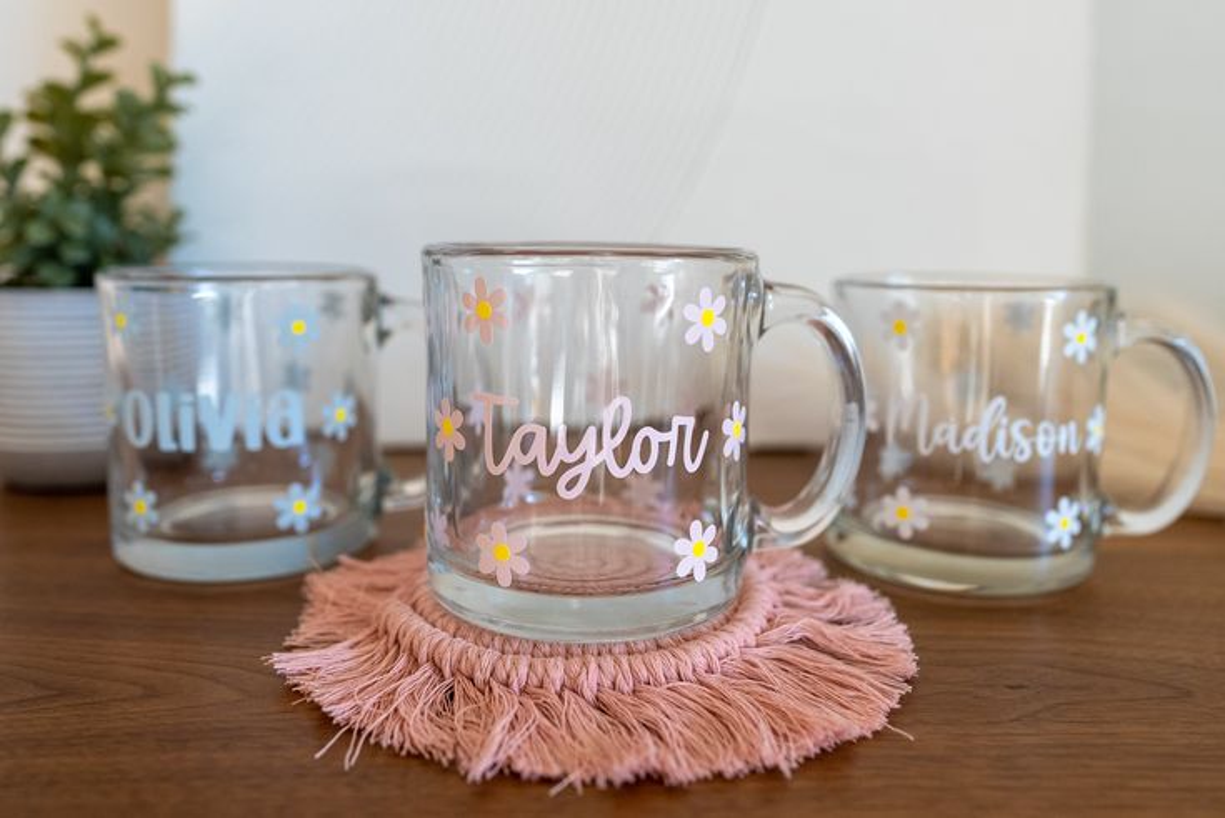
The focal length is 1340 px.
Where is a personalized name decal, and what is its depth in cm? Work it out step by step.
Position in the image: (594, 445)
Endpoints: (444, 428), (704, 448)
Size in the image = √((704 - 444)² + (448 - 428)²) = 261 px
True size ≈ 6.5 cm
Depth = focal length · true size / size in the image = 1340 · 6.5 / 261 = 33.4 cm
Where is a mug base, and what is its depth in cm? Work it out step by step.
Position in the image: (580, 608)
Endpoints: (437, 598), (727, 605)
Size in the image = √((727 - 437)² + (605 - 598)²) = 290 px
True size ≈ 7.2 cm
Depth = focal length · true size / size in the image = 1340 · 7.2 / 290 = 33.3 cm
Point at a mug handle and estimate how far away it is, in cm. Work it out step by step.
Position in the image: (849, 432)
Endpoints: (809, 538), (819, 299)
Size in the image = √((819 - 809)² + (538 - 299)²) = 239 px
True size ≈ 6.6 cm
Depth = focal length · true size / size in the image = 1340 · 6.6 / 239 = 37.0 cm
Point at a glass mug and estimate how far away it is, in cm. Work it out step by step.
Position in the image: (607, 435)
Endpoints: (477, 622), (734, 252)
Size in the image = √((734 - 477)² + (622 - 252)²) = 450 px
True size ≈ 11.8 cm
Depth = focal length · true size / size in the image = 1340 · 11.8 / 450 = 35.1 cm
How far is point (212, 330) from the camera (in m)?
0.406
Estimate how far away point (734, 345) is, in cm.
35.2
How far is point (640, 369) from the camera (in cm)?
35.8
